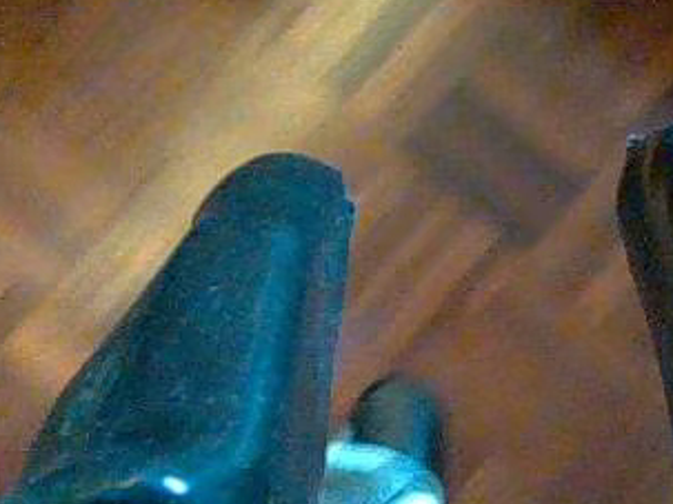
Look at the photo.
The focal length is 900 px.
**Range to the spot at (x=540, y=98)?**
66.9 cm

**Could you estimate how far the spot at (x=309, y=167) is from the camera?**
8.7 cm

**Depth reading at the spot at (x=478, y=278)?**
67.2 cm

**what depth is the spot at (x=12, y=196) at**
71.2 cm

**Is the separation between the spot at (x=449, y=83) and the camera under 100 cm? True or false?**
True

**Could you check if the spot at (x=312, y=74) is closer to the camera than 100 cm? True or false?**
True

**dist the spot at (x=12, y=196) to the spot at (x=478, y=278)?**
35.3 cm

